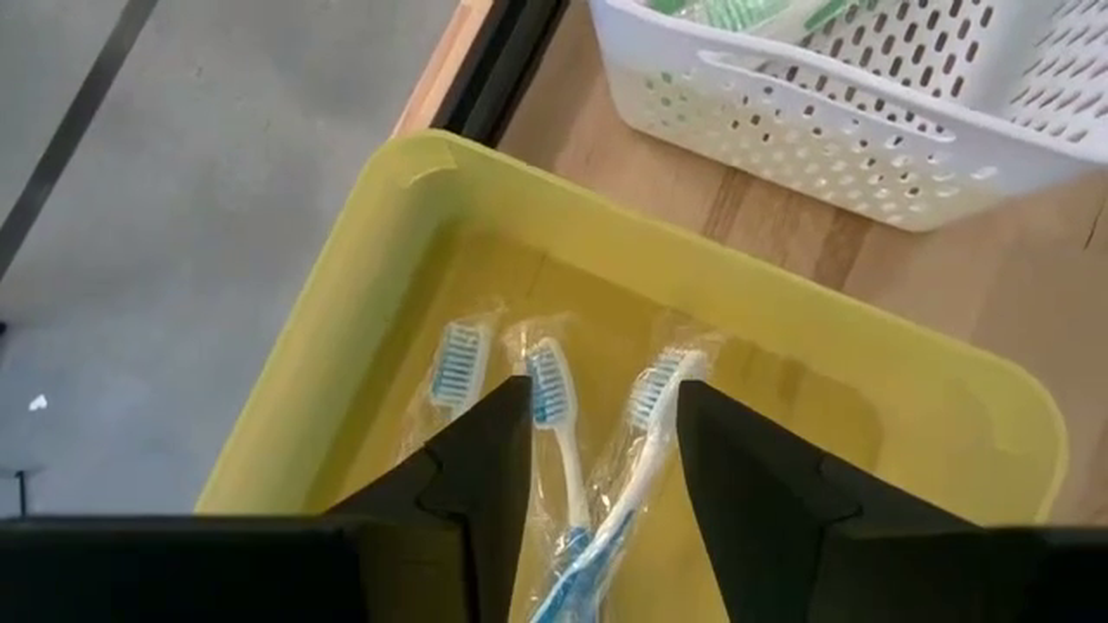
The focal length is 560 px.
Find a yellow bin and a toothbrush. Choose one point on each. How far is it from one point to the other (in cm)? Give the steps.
Yellow bin: pixel (463, 227), depth ≈ 20.7 cm
Toothbrush: pixel (468, 338), depth ≈ 19.8 cm
Gap in the image plane ≈ 4.1 cm
Depth gap = 20.7 − 19.8 = 0.9 cm
Straight-line distance = √(gap in the image plane² + depth gap²) = √(4.1² + 0.9²) = 4.2 cm
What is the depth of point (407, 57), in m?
1.189
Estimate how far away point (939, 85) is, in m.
0.198
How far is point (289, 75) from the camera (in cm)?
121.8
